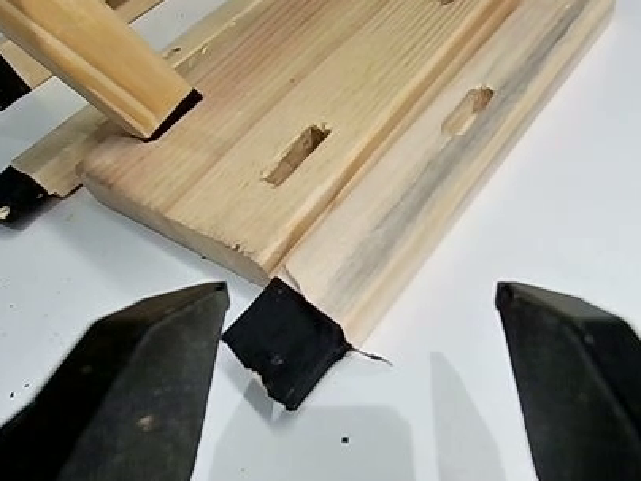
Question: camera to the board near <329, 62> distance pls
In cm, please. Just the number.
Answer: 23.7

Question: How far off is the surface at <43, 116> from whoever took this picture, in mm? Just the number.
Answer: 347

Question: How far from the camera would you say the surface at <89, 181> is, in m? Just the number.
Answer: 0.243

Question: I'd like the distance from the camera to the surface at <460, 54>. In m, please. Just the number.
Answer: 0.218

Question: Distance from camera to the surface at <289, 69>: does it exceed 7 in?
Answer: Yep

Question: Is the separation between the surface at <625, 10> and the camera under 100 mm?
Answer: Nope

